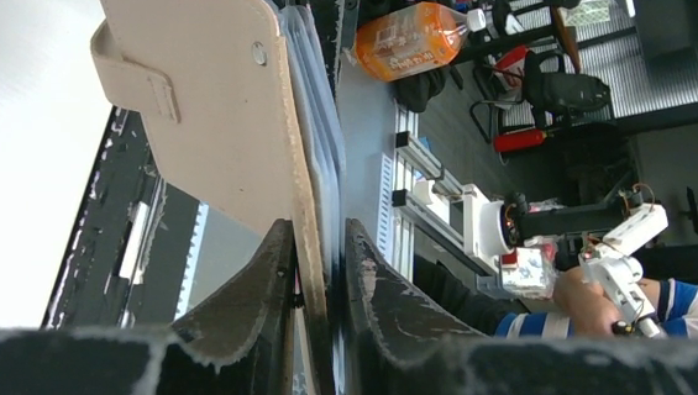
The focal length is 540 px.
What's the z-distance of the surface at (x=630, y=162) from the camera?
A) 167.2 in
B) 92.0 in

A

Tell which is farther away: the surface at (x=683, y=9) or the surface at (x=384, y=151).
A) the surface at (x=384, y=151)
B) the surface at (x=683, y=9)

B

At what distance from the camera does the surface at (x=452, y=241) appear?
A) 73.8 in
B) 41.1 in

B

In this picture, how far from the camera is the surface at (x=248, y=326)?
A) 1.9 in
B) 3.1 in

B

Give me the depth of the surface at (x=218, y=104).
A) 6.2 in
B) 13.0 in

A

